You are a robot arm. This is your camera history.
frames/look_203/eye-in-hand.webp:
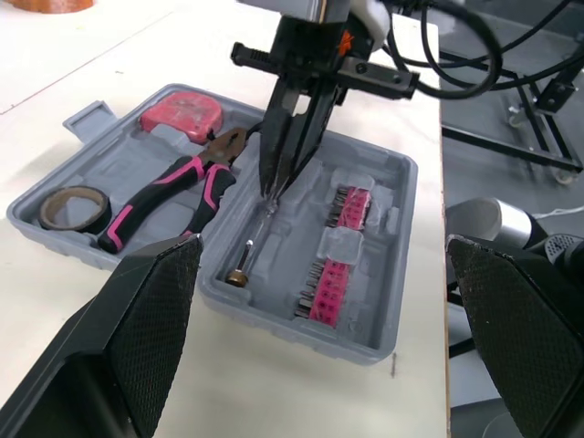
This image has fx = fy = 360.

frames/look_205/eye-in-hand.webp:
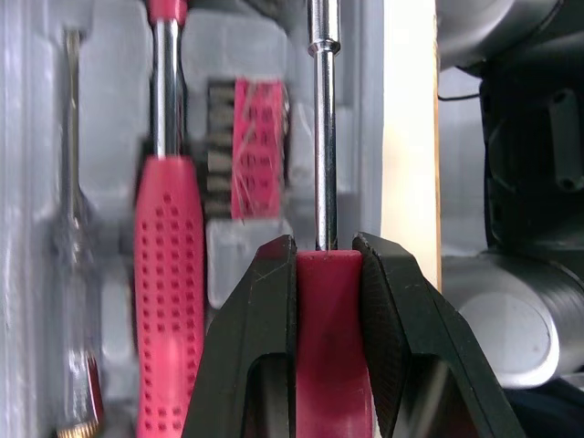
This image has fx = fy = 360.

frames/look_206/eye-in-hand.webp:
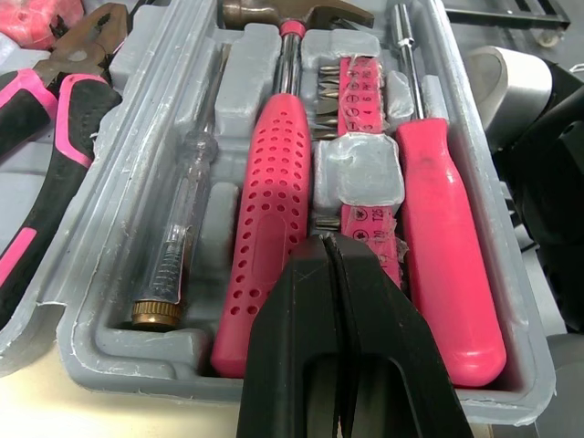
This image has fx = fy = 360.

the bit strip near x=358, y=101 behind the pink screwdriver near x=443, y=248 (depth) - 35 millimetres
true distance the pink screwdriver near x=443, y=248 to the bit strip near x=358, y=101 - 65 millimetres
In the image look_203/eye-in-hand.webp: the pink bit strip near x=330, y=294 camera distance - 216 millimetres
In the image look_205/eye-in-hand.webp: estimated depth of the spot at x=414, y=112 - 152 millimetres
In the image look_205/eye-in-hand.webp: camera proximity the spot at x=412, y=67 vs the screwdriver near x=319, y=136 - the screwdriver near x=319, y=136
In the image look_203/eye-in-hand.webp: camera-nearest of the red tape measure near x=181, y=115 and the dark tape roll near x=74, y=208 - the dark tape roll
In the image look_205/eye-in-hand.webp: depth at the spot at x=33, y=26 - 109 millimetres
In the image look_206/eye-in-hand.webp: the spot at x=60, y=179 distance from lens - 110 millimetres
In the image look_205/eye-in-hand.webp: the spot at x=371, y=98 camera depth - 132 millimetres
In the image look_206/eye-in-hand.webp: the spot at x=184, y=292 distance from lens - 100 millimetres
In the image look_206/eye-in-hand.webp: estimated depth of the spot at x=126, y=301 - 95 millimetres
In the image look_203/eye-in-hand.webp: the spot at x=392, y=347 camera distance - 194 millimetres
